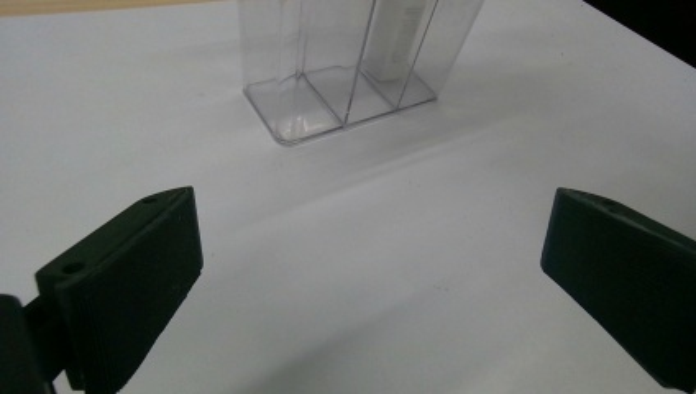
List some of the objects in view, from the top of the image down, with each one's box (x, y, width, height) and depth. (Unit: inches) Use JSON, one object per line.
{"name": "clear plastic container", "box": [240, 0, 243, 144], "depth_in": 6.7}
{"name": "white object", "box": [364, 0, 63, 80], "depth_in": 7.3}

